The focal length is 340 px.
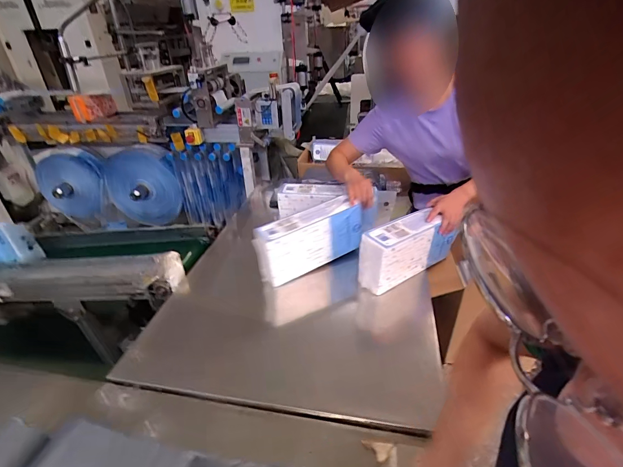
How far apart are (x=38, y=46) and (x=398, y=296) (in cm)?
252.7

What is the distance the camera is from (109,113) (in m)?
1.54

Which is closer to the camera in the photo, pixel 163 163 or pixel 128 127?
pixel 128 127

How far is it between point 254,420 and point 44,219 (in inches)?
75.20

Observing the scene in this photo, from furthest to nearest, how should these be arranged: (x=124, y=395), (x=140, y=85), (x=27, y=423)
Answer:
(x=140, y=85), (x=124, y=395), (x=27, y=423)

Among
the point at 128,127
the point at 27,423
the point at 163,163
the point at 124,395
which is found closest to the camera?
the point at 27,423

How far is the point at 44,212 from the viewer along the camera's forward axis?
6.259 ft

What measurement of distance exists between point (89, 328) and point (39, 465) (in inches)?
25.76

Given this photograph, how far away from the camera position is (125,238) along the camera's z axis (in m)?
1.16

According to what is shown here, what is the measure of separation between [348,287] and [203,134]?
0.96m

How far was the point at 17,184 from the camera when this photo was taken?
172.6 cm

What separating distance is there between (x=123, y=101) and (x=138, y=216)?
63.5 centimetres

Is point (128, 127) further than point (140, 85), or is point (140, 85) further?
point (128, 127)

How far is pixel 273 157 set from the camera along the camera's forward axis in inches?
76.63

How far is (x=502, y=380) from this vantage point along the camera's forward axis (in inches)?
17.78

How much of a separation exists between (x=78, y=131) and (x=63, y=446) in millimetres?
1304

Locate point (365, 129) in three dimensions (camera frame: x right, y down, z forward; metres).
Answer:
(0.175, -0.338, 1.110)

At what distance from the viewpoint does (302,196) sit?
1116 millimetres

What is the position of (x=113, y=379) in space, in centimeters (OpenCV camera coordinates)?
(-41.2, 30.5, 71.5)

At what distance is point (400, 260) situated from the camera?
0.90m

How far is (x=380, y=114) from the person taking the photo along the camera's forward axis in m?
1.10

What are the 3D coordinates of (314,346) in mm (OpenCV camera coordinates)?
(10, 300, 909)
